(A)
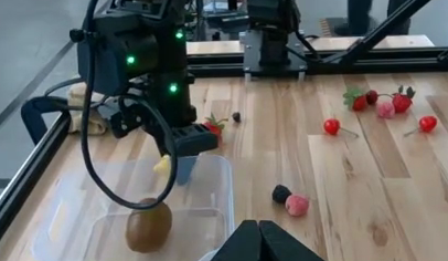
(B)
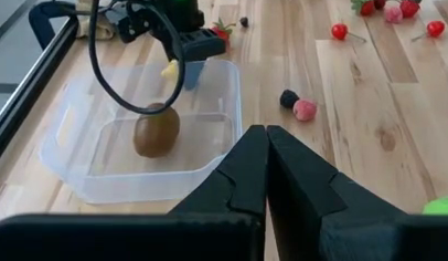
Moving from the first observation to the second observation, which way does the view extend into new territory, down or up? down
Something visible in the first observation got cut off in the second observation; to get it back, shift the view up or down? up
